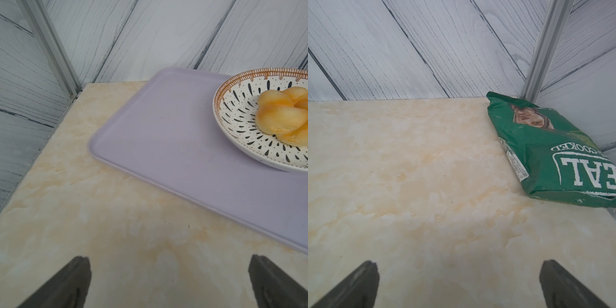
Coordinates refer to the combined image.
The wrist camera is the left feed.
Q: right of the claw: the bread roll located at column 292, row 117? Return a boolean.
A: True
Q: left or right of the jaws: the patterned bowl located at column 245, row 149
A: right
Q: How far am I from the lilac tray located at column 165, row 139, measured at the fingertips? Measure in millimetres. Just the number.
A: 173
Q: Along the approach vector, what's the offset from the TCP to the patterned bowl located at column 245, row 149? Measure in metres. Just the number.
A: 0.115
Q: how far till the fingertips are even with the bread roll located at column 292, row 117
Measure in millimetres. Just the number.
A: 144
